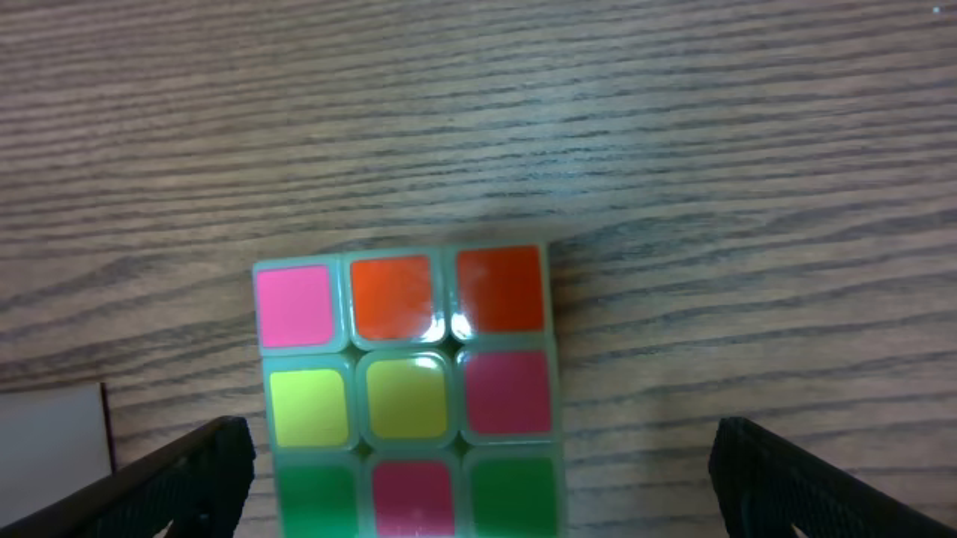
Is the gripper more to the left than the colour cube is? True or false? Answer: False.
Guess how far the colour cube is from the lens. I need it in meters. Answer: 0.087m.
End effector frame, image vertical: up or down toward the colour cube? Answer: Up.
